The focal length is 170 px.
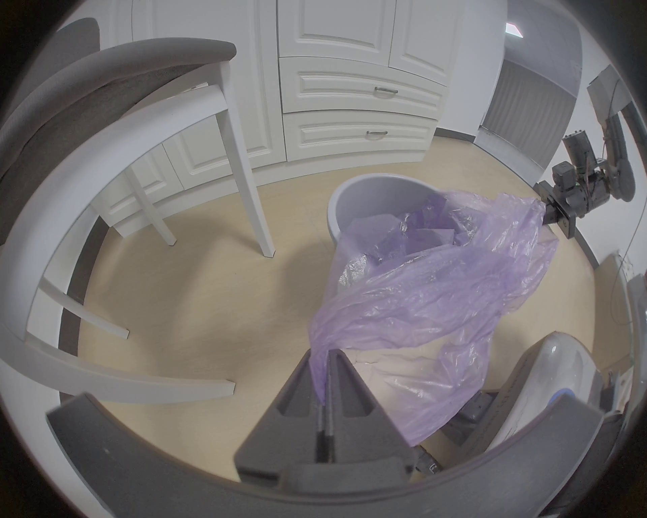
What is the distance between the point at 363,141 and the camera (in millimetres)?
651

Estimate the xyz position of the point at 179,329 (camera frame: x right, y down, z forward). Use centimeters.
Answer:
(-34.8, 16.8, 33.0)

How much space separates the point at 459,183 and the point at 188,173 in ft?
4.125

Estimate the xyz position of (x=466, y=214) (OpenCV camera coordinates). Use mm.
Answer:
(203, -64, 200)

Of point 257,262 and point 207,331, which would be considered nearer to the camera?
point 207,331

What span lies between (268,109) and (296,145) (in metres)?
0.167

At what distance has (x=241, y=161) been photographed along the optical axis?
0.794 feet

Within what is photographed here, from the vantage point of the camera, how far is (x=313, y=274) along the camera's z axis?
0.429 m

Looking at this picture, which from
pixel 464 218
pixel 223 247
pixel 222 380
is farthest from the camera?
pixel 223 247

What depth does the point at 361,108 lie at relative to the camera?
1.718ft

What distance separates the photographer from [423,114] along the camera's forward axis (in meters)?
0.596

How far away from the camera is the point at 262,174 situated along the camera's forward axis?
24.41 inches

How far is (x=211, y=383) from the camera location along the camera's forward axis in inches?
8.29

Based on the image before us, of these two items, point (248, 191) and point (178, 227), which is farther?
point (178, 227)

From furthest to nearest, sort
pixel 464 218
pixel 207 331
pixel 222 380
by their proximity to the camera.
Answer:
pixel 207 331
pixel 222 380
pixel 464 218

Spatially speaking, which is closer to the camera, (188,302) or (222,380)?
(222,380)

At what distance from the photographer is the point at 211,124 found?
1.298ft

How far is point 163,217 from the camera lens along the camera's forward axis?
1.799 ft

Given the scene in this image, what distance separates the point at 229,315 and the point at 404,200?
435mm

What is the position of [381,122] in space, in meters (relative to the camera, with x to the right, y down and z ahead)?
(0.243, -0.575, 0.595)

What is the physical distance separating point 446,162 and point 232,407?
1528 millimetres

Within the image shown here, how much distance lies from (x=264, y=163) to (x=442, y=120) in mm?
1814

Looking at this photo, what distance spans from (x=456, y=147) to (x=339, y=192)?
185.5 cm
